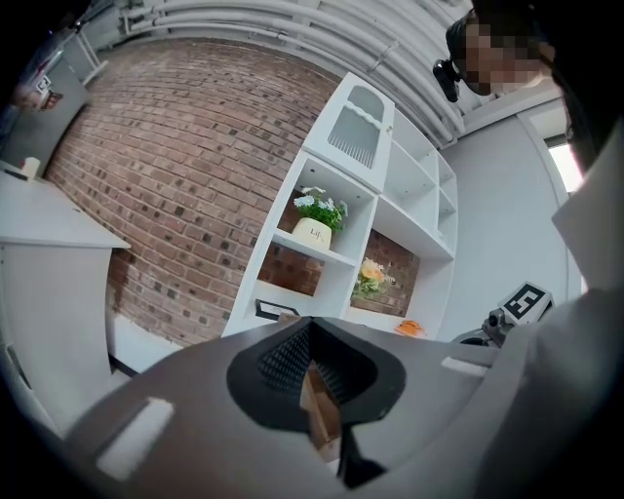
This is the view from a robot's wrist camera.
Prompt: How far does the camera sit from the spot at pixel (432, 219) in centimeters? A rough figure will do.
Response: 62

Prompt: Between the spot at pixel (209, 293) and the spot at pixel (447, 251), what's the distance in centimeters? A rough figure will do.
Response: 120

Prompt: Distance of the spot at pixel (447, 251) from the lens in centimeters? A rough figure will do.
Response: 64

